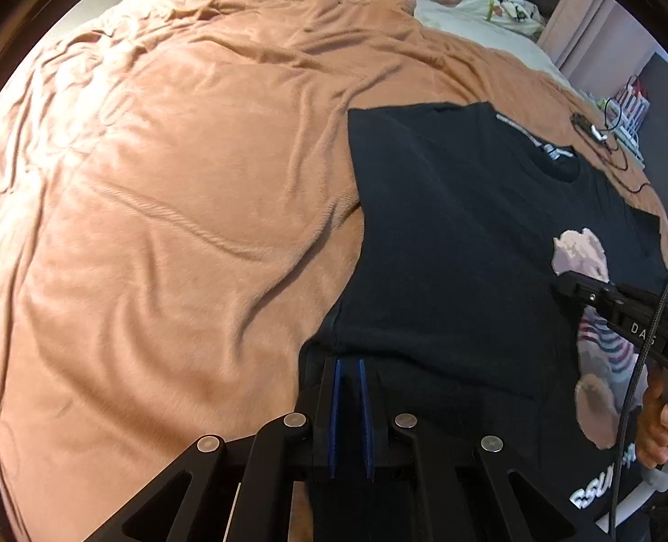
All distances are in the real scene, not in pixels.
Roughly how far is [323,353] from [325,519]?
88mm

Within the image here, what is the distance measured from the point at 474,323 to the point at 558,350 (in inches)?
3.38

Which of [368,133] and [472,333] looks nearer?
[472,333]

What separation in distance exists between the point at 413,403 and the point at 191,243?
15.9 cm

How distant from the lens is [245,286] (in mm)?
150

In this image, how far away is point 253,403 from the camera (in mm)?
123

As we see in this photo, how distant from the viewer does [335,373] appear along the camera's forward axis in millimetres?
102

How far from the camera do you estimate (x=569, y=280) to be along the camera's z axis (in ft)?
0.526

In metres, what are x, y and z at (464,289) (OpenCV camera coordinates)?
(0.080, 0.010, 0.159)

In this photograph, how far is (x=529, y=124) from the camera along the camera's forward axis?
10.94 inches

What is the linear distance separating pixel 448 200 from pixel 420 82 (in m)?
0.192

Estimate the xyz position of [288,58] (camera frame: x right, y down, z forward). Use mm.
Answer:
(-54, -241, 247)

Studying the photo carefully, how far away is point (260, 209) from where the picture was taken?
0.174m

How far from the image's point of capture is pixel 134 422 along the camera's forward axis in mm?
106

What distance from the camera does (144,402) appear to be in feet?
0.371

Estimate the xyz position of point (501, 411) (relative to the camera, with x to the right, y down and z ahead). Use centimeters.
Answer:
(10.0, 8.3, 13.0)

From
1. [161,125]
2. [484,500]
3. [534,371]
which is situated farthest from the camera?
[161,125]

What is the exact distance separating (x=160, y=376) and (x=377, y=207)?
0.538 ft

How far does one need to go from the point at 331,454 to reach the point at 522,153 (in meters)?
0.331

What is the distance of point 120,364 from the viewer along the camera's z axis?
120mm

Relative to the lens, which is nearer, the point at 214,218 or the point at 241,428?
the point at 241,428

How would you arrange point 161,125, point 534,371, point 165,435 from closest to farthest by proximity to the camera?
point 165,435 → point 534,371 → point 161,125

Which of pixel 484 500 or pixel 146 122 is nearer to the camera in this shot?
pixel 484 500
